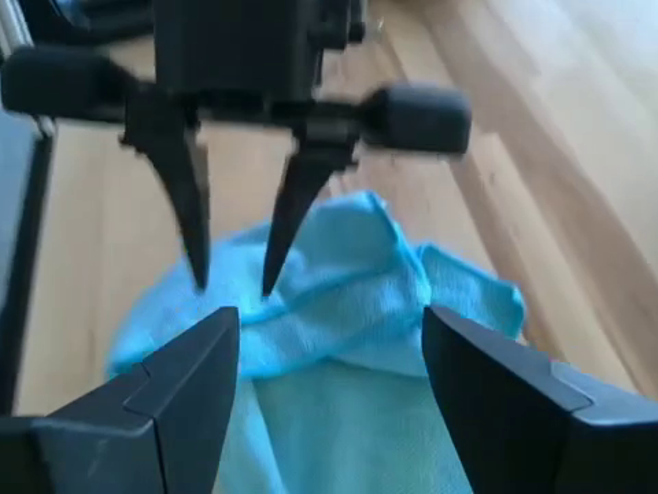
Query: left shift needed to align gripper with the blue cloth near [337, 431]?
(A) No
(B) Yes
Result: (A) No
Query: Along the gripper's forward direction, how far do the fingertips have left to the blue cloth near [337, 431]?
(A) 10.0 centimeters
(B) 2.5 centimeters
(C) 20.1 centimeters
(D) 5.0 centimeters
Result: (A) 10.0 centimeters
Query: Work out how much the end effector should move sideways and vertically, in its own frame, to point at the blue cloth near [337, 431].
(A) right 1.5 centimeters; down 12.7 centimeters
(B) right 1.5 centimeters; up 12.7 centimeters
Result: (A) right 1.5 centimeters; down 12.7 centimeters
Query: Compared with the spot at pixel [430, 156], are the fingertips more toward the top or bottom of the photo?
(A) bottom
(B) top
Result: (A) bottom
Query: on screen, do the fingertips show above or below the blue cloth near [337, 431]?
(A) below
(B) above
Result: (B) above
